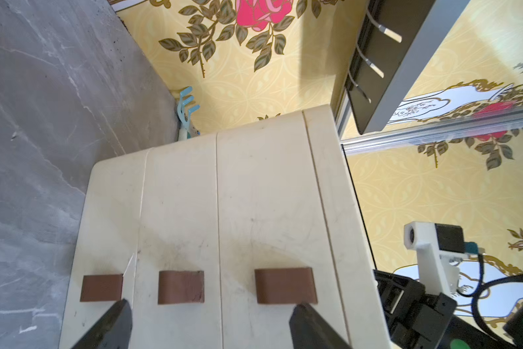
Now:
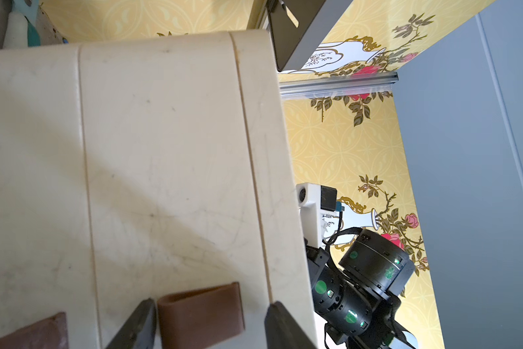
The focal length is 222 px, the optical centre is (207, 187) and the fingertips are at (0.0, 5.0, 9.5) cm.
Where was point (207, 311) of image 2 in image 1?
[288, 280]
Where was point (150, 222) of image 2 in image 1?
[251, 224]
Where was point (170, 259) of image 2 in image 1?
[263, 247]
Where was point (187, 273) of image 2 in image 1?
[274, 257]
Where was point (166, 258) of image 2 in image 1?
[260, 246]
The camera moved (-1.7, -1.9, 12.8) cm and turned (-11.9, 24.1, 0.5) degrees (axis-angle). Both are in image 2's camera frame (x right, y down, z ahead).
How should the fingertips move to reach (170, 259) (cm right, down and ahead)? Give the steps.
Match in image 1: (263, 247)
Lens distortion: small, but non-square pixels can throw off triangulation
Depth: about 9.8 cm
Right of the camera: about -1.7 cm
Down from the camera: about 3.0 cm
Offset = (right, down, depth) - fingertips = (-1.7, 3.0, 9.8) - (0.0, 5.0, 9.5) = (-1.7, -2.0, 0.3) cm
If I closed now, would that point be between the fingertips? maybe
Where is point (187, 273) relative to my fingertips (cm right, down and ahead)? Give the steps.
Match in image 1: (274, 257)
Lens distortion: small
With the camera's turn undone = (274, 257) rotated by (11.9, -24.1, -0.5) degrees = (178, 207)
Parallax in y = 207 - 273 = -66 px
Pixels from centre = 207 - 187 = 20 px
Depth = (focal length * move down - pixels from centre * move ahead) / parallax = (222 * (-1.9) - 20 * 12.8) / (-66) = (-421.8 - 256) / (-66) = -677.8 / (-66) = 10.3 cm
Right of the camera: about -0.9 cm
Down from the camera: about 3.7 cm
Offset = (right, down, depth) - fingertips = (-0.9, 3.7, 10.3) - (0.0, 5.0, 9.5) = (-0.9, -1.3, 0.8) cm
If I closed now, would that point be between the fingertips? maybe
